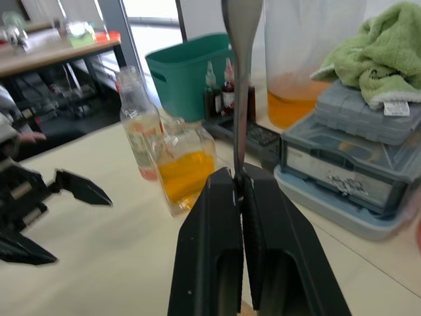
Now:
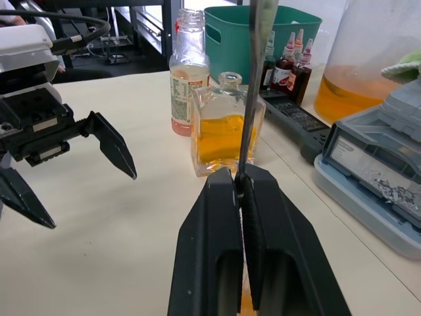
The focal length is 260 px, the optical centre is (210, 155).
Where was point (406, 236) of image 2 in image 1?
[364, 222]
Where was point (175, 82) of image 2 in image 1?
[131, 136]
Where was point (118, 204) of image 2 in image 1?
[103, 265]
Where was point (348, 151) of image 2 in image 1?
[299, 158]
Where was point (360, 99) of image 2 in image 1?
[303, 102]
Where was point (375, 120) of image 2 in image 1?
[314, 124]
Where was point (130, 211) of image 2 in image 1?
[116, 269]
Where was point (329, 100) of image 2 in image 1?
[278, 109]
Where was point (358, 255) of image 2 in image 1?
[331, 249]
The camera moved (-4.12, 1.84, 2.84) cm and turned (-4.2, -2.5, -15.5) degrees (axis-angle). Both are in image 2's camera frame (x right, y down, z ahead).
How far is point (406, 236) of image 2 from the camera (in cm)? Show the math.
Match in image 1: (364, 222)
Lens distortion: small
Corrected for the turn = (364, 222) rotated by (4.2, 2.5, 15.5) degrees = (355, 244)
Disparity in x = 355 - 406 = -51 px
Pixels from centre = 355 - 210 = 145 px
Depth = (focal length * move right - pixels from centre * move ahead) / disparity = (260 * (-4.12) - 145 * 2.84) / (-51) = (-1071.2 - 411.8) / (-51) = -1483 / (-51) = 29.1 cm
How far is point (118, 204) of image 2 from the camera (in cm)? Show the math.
Match in image 1: (103, 265)
Lens distortion: small
Corrected for the turn = (103, 265) rotated by (4.2, 2.5, 15.5) degrees = (96, 212)
Disparity in x = 96 - 118 = -22 px
Pixels from centre = 96 - 210 = -114 px
Depth = (focal length * move right - pixels from centre * move ahead) / disparity = (260 * (-4.12) - (-114) * 2.84) / (-22) = (-1071.2 - (-323.76)) / (-22) = -747.44 / (-22) = 34.0 cm
